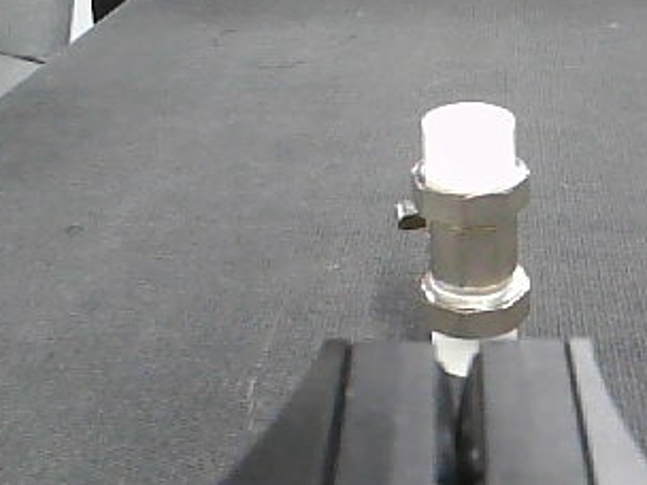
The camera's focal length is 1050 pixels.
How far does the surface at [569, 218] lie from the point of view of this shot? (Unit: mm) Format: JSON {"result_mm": 477}
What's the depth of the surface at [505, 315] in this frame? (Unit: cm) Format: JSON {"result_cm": 35.8}
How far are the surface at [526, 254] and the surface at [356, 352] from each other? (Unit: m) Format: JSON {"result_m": 0.355}
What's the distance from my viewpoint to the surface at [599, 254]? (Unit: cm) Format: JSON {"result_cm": 44.5}
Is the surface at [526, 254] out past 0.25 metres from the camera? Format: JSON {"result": true}
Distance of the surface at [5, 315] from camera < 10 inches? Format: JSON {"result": false}
